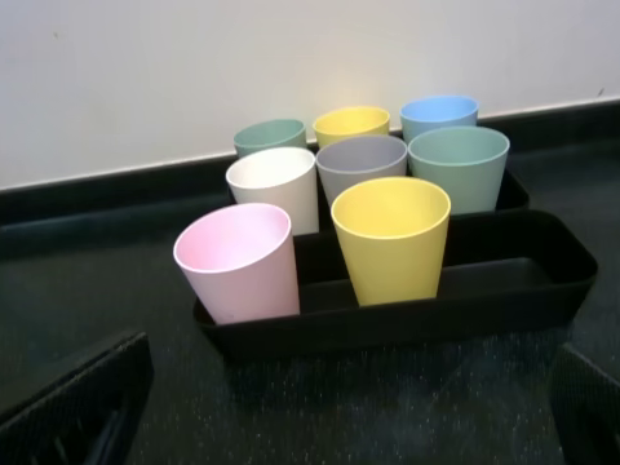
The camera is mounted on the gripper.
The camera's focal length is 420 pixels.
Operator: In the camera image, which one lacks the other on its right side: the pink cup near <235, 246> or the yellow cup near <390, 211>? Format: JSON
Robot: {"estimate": "the yellow cup"}
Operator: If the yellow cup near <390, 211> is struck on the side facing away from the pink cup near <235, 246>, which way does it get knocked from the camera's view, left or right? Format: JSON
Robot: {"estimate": "left"}
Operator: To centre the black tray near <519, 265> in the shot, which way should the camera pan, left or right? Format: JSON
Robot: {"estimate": "right"}
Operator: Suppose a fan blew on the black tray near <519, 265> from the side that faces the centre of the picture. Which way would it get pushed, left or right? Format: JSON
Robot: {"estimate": "right"}
